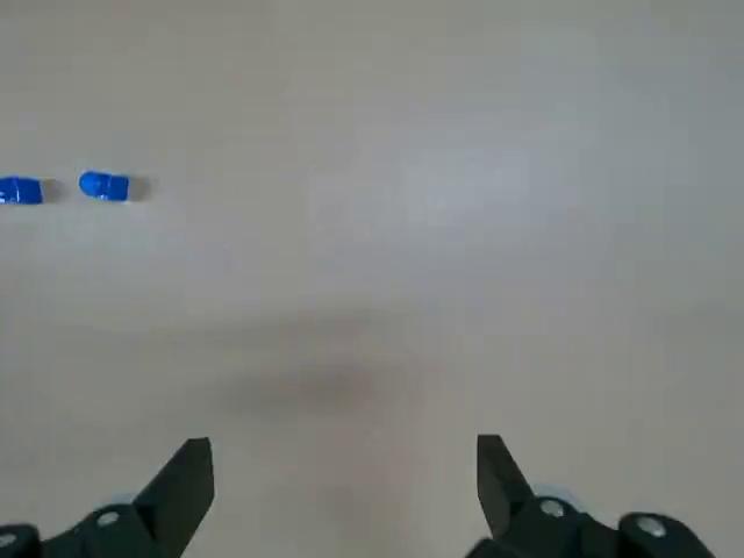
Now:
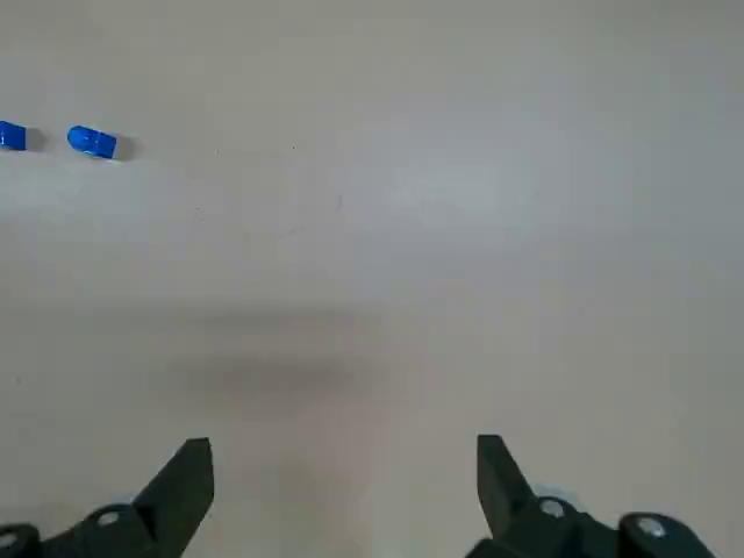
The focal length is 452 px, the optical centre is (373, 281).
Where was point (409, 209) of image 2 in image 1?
[434, 217]
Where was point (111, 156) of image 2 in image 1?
[124, 198]
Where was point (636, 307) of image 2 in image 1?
[693, 294]
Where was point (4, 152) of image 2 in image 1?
[21, 207]
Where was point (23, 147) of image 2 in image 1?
[40, 199]
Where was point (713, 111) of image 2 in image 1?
out of view
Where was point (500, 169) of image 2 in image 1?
[526, 162]
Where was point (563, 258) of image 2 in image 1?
[605, 250]
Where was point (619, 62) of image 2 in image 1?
[643, 32]
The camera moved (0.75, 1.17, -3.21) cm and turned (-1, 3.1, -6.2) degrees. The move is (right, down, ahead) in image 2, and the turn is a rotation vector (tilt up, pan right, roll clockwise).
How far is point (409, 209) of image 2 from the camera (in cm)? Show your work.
Match in image 1: (434, 217)
Lens distortion: small
Corrected for the turn = (434, 217) rotated by (1, -3.1, 6.2) degrees = (416, 215)
Parallax in x = 416 − 409 = 7 px, too small to triangulate
Estimated depth ≈ 61.7 cm
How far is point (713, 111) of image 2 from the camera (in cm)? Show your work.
Match in image 1: out of view, so can't triangulate
Estimated depth ≈ 59.6 cm
